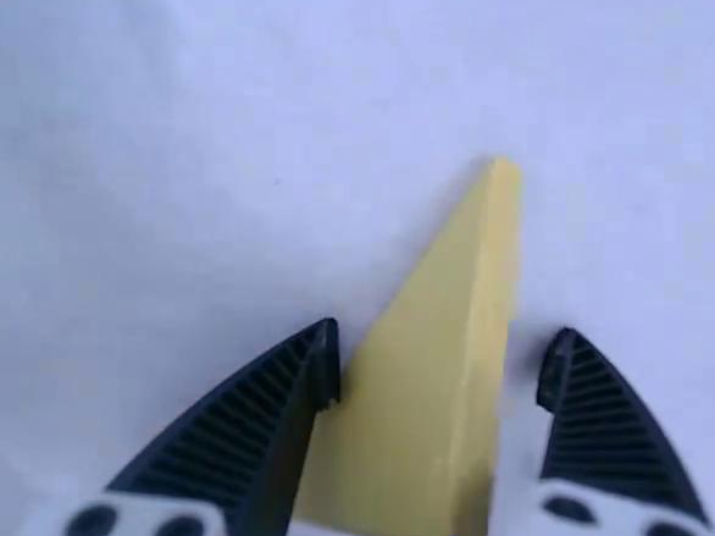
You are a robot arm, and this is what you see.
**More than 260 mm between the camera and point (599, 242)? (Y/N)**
N

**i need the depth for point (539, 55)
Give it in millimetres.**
About 121 mm from the camera.

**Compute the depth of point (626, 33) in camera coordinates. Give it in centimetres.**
Maybe 12.0 cm.

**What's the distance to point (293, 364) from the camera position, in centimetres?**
Depth: 11.3 cm.

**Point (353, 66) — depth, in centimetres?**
That's 12.2 cm.

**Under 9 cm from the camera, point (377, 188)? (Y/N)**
N

